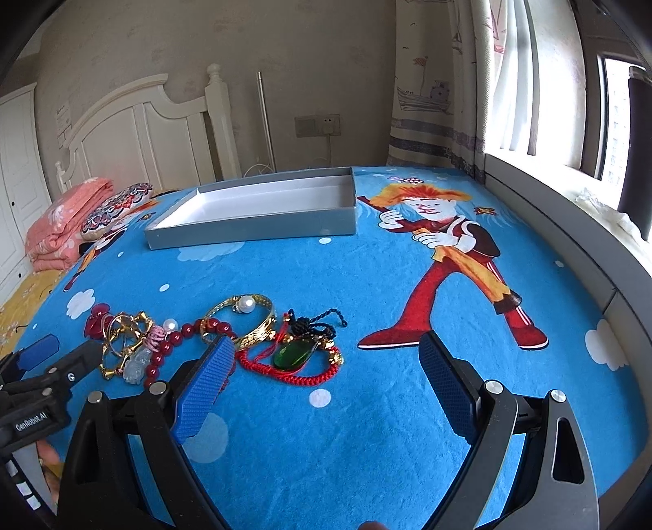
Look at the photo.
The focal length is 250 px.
In this image, which is closer: the spot at pixel (414,304) or the spot at pixel (162,152)? Answer in a sentence.
The spot at pixel (414,304) is nearer the lens.
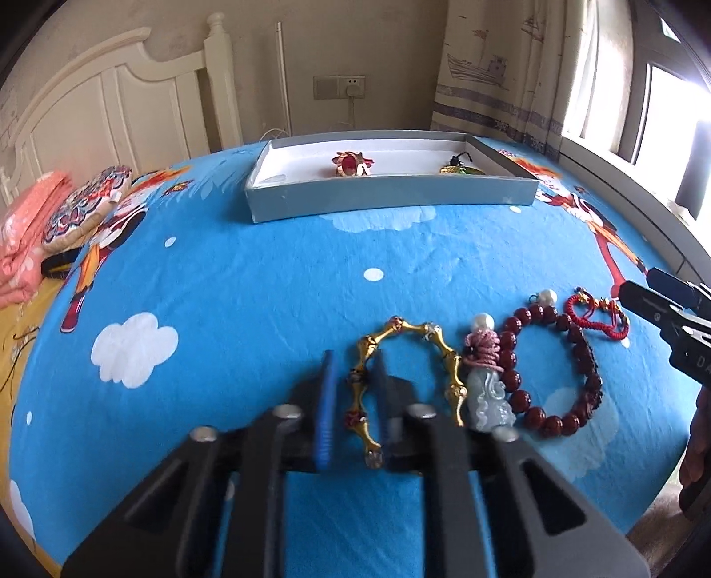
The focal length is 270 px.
In this image, which is closer: the spot at pixel (442,95) or the spot at pixel (489,199)? Answer in a sentence.
The spot at pixel (489,199) is nearer the lens.
